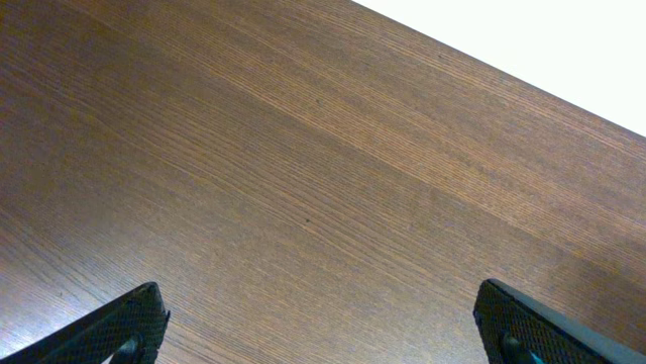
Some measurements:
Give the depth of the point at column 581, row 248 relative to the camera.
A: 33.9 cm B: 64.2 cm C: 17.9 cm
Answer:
A: 33.9 cm
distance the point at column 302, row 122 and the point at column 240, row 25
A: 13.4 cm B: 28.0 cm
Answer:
A: 13.4 cm
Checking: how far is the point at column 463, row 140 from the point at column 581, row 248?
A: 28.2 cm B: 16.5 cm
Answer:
B: 16.5 cm
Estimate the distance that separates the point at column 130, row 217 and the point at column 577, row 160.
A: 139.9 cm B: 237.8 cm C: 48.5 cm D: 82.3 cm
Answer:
C: 48.5 cm
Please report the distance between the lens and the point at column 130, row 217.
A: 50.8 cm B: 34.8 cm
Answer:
B: 34.8 cm
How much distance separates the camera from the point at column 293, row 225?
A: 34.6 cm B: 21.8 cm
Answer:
A: 34.6 cm
